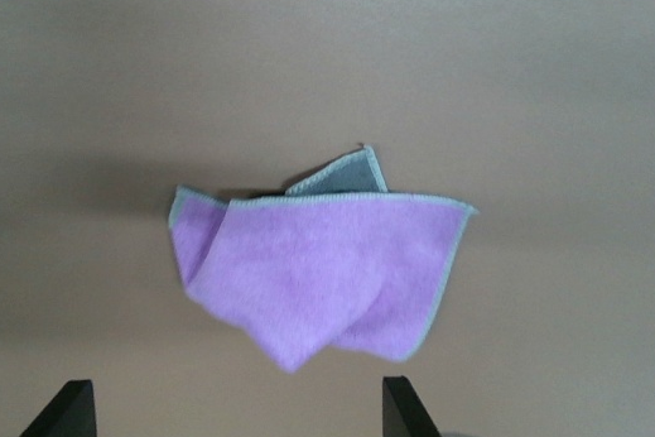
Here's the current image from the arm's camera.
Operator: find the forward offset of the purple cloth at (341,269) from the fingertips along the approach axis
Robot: about 0.165 m
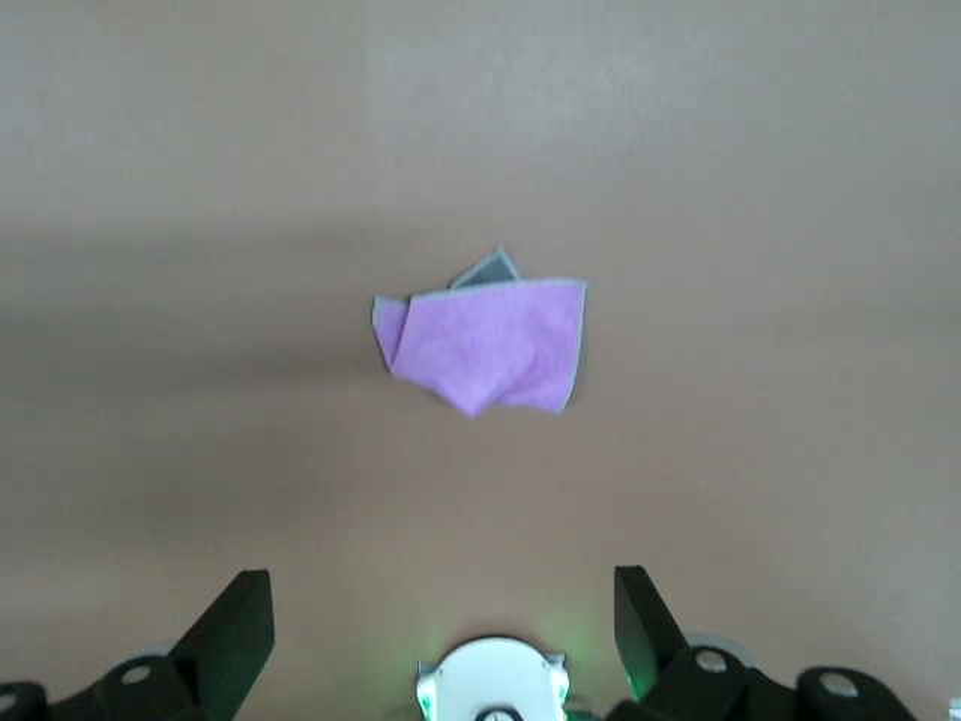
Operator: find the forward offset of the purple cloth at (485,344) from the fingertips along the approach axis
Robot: about 0.390 m
